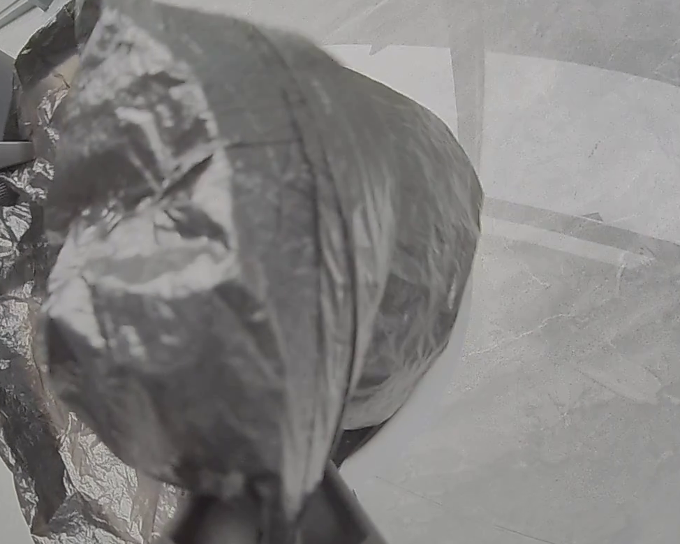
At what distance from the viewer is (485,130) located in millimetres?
371

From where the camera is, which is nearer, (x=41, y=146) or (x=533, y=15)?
(x=41, y=146)

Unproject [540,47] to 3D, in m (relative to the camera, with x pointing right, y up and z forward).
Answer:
(0.245, 0.246, 0.357)

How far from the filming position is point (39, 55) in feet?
0.444

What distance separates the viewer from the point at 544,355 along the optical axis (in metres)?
0.329

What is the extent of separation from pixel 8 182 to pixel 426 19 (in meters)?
0.487

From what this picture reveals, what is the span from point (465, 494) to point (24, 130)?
1.523ft

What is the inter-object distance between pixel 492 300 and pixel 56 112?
0.387 meters

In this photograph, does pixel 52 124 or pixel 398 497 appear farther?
pixel 398 497

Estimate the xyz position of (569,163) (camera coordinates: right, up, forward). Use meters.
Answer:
(0.239, 0.103, 0.341)

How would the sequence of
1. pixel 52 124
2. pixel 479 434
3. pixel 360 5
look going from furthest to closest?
pixel 360 5, pixel 479 434, pixel 52 124

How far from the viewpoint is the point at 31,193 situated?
0.521 ft

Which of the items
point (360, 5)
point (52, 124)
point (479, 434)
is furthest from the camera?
point (360, 5)

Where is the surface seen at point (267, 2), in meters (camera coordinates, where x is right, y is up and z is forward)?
(-0.105, 0.446, 0.496)

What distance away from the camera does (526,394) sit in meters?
0.329

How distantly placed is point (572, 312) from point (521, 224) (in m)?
0.096

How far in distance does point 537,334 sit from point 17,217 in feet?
1.386

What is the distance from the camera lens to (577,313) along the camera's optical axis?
1.065 ft

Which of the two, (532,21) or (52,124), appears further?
(532,21)

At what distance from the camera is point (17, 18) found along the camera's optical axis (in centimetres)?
102.2

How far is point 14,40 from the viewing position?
3.136ft

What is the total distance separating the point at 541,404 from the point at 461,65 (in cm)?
36.6

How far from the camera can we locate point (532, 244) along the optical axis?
0.347m
